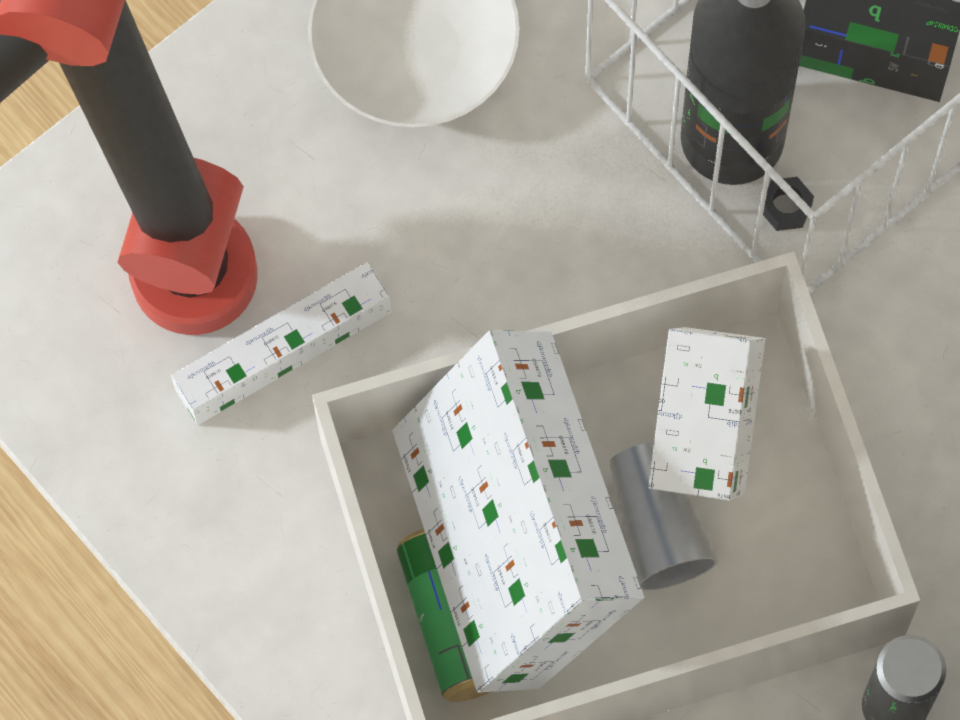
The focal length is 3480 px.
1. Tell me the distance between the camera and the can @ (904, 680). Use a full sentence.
From where the picture was taken, the can @ (904, 680) is about 2.64 metres away.
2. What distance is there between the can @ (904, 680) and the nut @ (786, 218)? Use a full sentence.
The estimated distance from the nut @ (786, 218) to the can @ (904, 680) is 0.44 metres.
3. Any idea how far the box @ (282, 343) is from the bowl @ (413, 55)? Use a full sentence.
Measured in 3D, the distance from the box @ (282, 343) to the bowl @ (413, 55) is 0.29 metres.
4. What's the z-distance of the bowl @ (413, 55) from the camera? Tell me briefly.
The bowl @ (413, 55) appears at a camera distance of 2.95 metres.
